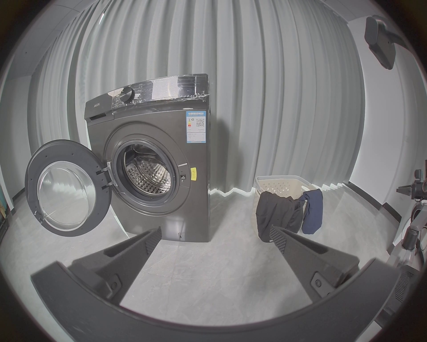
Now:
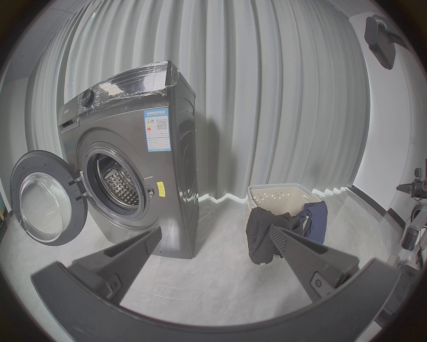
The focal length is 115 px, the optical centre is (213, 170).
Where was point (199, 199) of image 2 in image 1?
[210, 192]
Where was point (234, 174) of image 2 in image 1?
[241, 169]
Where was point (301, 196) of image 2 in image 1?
[301, 186]
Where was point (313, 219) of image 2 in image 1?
[311, 202]
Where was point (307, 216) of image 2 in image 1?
[306, 200]
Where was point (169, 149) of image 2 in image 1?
[204, 141]
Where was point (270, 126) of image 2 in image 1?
[273, 127]
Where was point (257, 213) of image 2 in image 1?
[266, 196]
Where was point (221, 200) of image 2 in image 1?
[229, 194]
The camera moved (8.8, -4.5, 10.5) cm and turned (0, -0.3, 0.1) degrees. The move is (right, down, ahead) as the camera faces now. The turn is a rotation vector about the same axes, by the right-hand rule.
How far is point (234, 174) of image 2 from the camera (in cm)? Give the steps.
In image 1: (241, 169)
Lens distortion: small
Corrected for the turn = (241, 169) rotated by (0, 0.3, -0.1) degrees = (242, 169)
Shift in x = 242 - 234 = 8 px, too small to triangulate
Depth by eye ~ 100.6 cm
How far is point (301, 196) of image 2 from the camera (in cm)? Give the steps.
In image 1: (301, 186)
Lens distortion: too large to triangulate
Depth by eye ~ 58.7 cm
